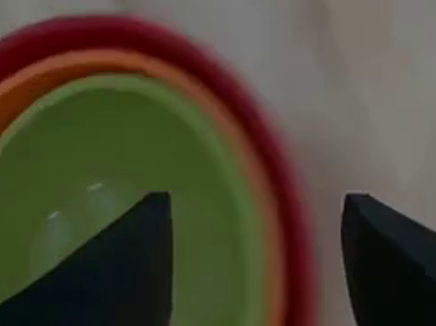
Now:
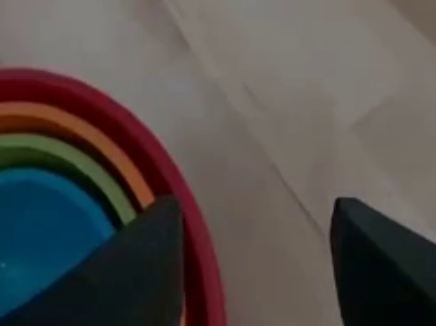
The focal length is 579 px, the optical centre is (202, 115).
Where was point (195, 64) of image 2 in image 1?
[328, 42]
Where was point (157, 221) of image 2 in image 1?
on the gripper
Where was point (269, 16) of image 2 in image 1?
[425, 11]
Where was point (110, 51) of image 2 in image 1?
[241, 2]
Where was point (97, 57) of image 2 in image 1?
[227, 4]
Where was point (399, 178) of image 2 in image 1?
out of view
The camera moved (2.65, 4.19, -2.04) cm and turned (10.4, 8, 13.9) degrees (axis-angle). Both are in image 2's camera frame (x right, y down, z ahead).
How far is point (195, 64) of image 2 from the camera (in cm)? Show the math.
Same point in image 1: (328, 42)
Lens distortion: small
With the camera's turn undone = (328, 42) rotated by (-10.4, -8, -13.9) degrees = (237, 129)
Disparity in y = 129 − 64 = 65 px
Pixels from centre = 129 − 115 = 14 px
Depth = (focal length × move down − pixels from centre × move ahead) / disparity = (579 × 4.19 − 14 × (-2.04)) / 65 = (2426.01 − (-28.56)) / 65 = 2454.57 / 65 = 37.8 cm
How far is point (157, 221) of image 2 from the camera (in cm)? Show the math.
Same point in image 1: it moves with the camera, so can't triangulate
Depth by eye ≈ 9.2 cm
